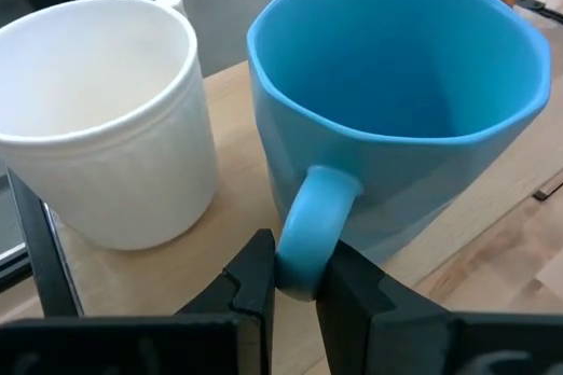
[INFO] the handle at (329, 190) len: 1.4 in
